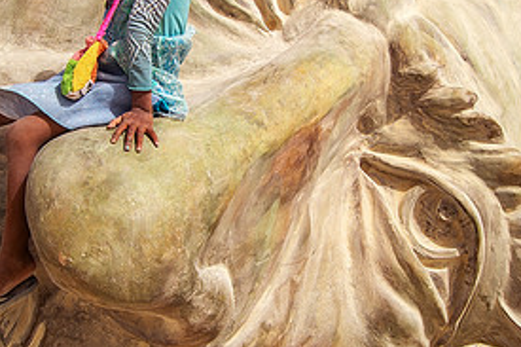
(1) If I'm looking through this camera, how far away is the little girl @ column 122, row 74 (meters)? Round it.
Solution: 1.28 meters
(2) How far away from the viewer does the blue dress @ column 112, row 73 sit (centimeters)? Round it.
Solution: 128 centimeters
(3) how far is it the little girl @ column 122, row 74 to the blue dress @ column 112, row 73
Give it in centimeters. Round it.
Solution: 2 centimeters
